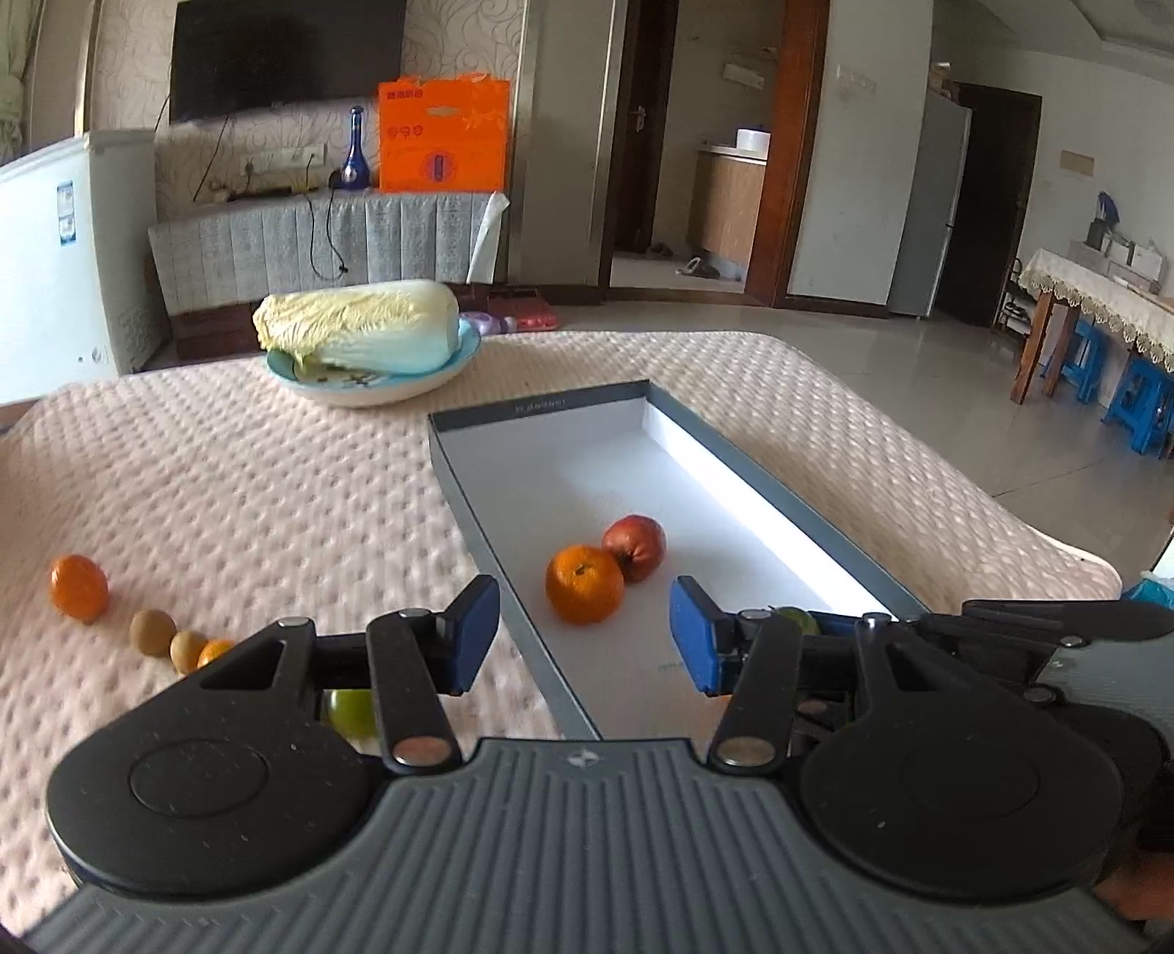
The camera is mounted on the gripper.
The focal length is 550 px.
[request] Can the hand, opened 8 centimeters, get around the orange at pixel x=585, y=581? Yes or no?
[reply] yes
